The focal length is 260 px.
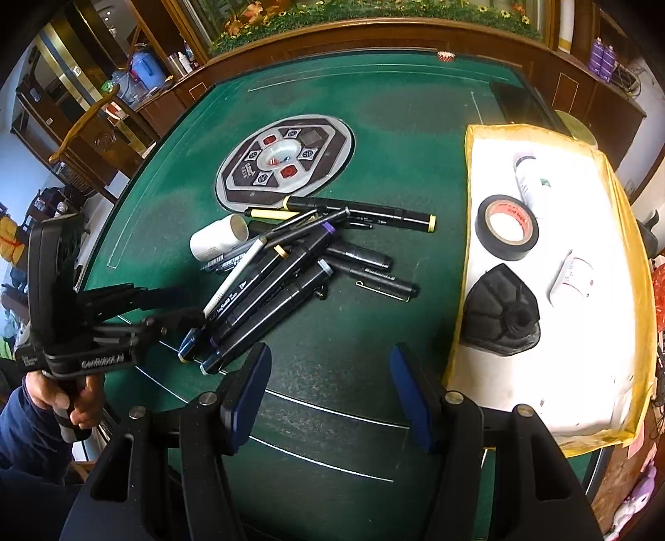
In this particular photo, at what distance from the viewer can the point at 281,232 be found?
8.02 inches

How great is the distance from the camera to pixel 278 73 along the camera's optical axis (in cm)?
44.0

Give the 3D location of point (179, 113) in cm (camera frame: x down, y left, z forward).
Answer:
(-101.2, 92.2, 110.0)

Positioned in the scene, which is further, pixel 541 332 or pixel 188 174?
pixel 188 174

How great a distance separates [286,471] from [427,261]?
20.0cm

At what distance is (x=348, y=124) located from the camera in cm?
28.9

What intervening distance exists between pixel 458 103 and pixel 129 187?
0.630 meters

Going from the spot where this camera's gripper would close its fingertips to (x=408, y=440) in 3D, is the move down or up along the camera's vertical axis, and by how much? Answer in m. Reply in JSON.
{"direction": "down", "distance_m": 0.075}

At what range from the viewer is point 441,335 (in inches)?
6.70

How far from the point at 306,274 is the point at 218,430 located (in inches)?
5.67

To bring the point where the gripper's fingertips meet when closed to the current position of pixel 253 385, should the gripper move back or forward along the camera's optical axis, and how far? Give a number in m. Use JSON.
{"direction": "back", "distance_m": 0.039}

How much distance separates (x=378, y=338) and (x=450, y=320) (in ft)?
0.183

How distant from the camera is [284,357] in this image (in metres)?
0.190

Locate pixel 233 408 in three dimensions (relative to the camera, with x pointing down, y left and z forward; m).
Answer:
(0.042, 0.032, 0.071)

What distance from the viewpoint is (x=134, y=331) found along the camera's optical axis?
0.136m

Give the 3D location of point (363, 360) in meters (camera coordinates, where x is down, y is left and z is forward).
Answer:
(0.058, -0.024, 0.177)

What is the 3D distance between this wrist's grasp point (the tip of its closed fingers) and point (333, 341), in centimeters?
5.9

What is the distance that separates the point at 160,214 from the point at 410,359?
1.256 ft

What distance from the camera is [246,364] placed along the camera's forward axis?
0.098 meters

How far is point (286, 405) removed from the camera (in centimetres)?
17.5

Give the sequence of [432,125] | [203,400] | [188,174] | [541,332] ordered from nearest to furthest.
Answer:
[203,400] → [541,332] → [432,125] → [188,174]

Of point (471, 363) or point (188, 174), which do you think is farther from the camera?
point (188, 174)

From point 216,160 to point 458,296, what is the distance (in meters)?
0.365

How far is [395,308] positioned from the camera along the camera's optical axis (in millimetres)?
186

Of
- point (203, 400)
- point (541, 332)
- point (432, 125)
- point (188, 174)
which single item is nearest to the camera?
point (203, 400)

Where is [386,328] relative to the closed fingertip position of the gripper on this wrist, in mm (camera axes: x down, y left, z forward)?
(-1, -40, 53)

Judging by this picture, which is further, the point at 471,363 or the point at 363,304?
the point at 363,304
